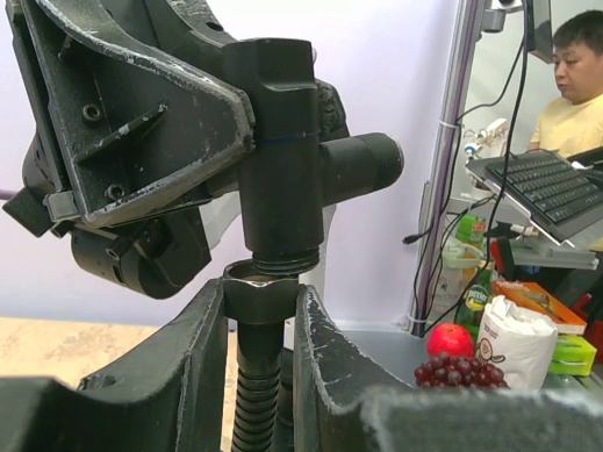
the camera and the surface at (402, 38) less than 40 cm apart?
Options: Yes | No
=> No
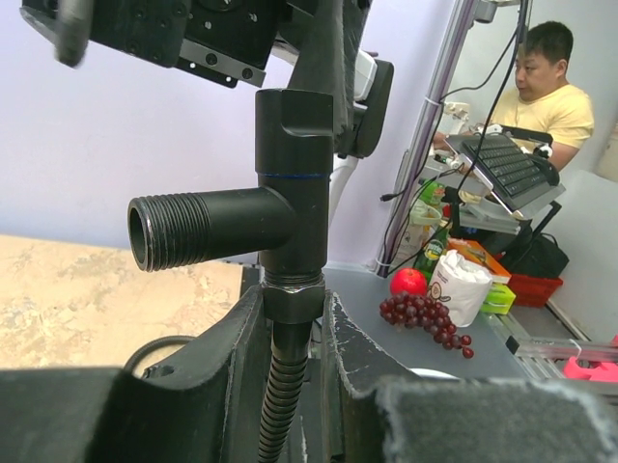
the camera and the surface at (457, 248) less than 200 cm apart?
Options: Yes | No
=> Yes
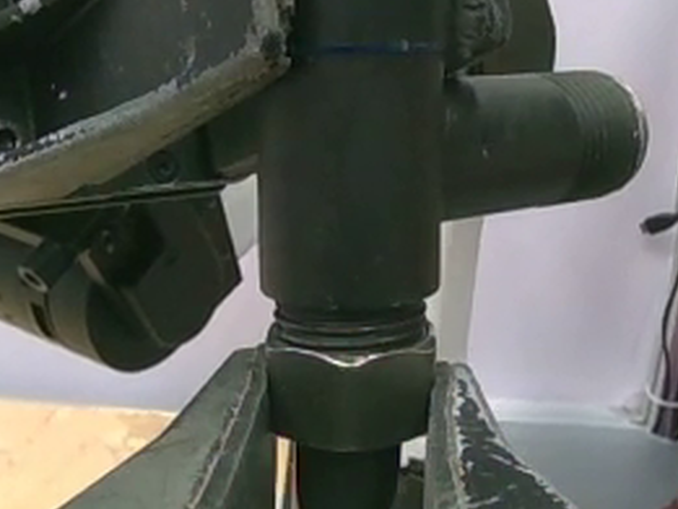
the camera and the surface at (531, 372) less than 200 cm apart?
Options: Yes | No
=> Yes
